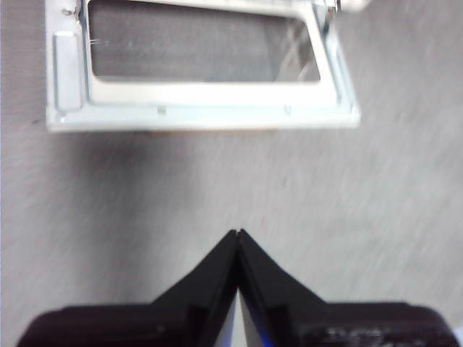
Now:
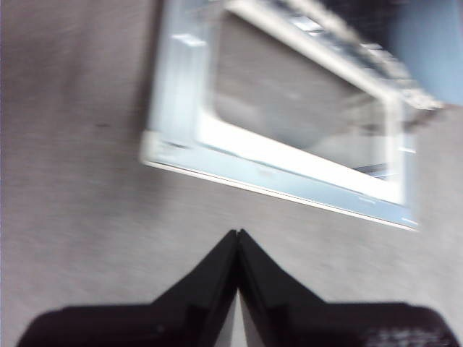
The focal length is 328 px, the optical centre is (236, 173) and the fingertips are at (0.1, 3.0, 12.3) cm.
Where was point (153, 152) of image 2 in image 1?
[53, 120]
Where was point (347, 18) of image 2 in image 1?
out of view
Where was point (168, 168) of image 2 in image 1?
[73, 130]
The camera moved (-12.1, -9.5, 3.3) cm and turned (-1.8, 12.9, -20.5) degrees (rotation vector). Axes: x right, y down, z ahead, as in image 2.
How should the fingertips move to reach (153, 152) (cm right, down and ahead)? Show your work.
Same point in image 1: (53, 120)
Lens distortion: small
Without the rotation = (53, 120) rotated by (1.8, -12.9, 20.5) degrees = (-20, 14)
Shift in x = -20 - 153 = -173 px
Pixels from centre = -20 - 236 = -256 px
Depth = (focal length * move right - pixels from centre * move ahead) / shift = (328 * (-12.1) - (-256) * 3.3) / (-173) = (-3968.8 - (-844.8)) / (-173) = -3124 / (-173) = 18.1 cm
Right of the camera = (x - centre x) * depth / focal length = (153 - 236) * 18.1 / 328 = -4.6 cm
Down from the camera = (y - centre y) * depth / focal length = (152 - 173) * 18.1 / 328 = -1.2 cm
From the fingertips = (right, down, depth) - fingertips = (-4.6, -1.2, 18.1) - (0.1, 3.0, 12.3) = (-4.7, -4.2, 5.8) cm
Would closing now pinch that exact spot? no
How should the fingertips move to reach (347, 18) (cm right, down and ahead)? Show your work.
Same point in image 1: out of view, so can't triangulate
Depth ≈ 28.4 cm
Right of the camera = (x - centre x) * depth / focal length = (347 - 236) * 28.4 / 328 = 9.6 cm
Down from the camera = (y - centre y) * depth / focal length = (18 - 173) * 28.4 / 328 = -13.4 cm
From the fingertips = (right, down, depth) - fingertips = (9.6, -13.4, 28.4) - (0.1, 3.0, 12.3) = (9.5, -16.4, 16.1) cm
Would closing now pinch that exact spot? no
